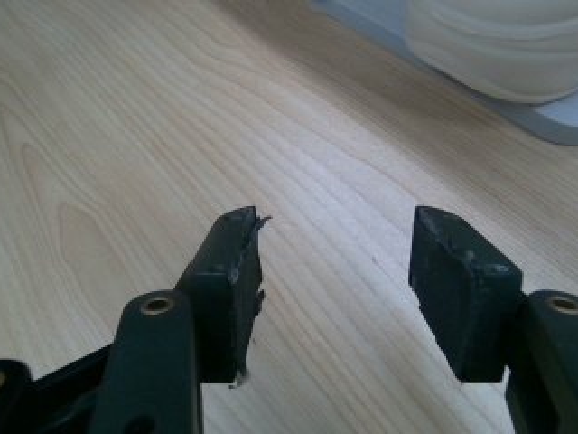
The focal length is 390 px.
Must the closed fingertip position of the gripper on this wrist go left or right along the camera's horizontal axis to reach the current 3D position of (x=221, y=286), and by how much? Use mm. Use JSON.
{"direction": "left", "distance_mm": 26}

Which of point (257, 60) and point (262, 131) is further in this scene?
point (257, 60)

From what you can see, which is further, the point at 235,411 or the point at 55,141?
the point at 55,141

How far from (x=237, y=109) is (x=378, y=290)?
4.75 inches

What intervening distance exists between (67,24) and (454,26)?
270 millimetres

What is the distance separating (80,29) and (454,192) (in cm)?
27.1

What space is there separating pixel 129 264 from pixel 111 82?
0.411ft

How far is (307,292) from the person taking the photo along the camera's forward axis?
0.161 meters

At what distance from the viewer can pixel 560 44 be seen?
12.8cm

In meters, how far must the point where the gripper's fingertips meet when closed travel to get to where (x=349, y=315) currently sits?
0.054

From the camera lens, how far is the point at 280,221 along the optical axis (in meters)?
0.178

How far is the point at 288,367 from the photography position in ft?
0.497

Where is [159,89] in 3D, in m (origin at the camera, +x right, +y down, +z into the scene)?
(-0.075, -0.075, 0.232)

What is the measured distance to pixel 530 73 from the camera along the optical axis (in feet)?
0.452

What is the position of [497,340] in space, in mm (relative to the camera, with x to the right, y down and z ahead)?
(40, 24, 73)

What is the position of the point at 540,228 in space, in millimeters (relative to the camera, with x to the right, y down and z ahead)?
(98, 5, 148)

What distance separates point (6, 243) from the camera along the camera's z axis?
21.5cm

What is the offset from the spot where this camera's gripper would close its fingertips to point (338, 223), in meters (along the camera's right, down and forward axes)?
(0.008, -0.004, 0.058)

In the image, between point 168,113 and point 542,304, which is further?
point 168,113

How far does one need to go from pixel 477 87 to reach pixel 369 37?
0.080 meters

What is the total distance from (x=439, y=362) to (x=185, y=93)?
188mm

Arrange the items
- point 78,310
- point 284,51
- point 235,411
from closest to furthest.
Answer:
1. point 235,411
2. point 78,310
3. point 284,51

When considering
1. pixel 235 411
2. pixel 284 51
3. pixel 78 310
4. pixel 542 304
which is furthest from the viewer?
pixel 284 51

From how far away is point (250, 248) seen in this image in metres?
0.088

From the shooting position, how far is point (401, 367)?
0.141 metres

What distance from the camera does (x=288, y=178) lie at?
0.186 metres

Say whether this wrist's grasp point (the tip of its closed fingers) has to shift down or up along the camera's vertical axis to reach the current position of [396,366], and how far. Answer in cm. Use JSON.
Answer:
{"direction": "down", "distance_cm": 4.8}
